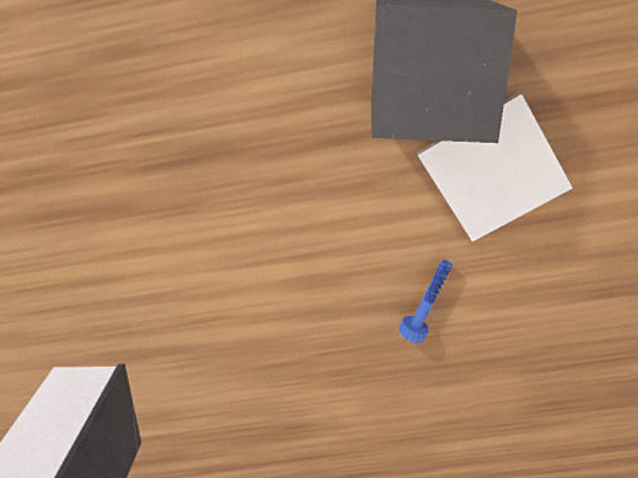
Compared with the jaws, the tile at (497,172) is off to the right.
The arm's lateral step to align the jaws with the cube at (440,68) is 2.1 cm to the right.
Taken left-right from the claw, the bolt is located 2.3 cm to the right.
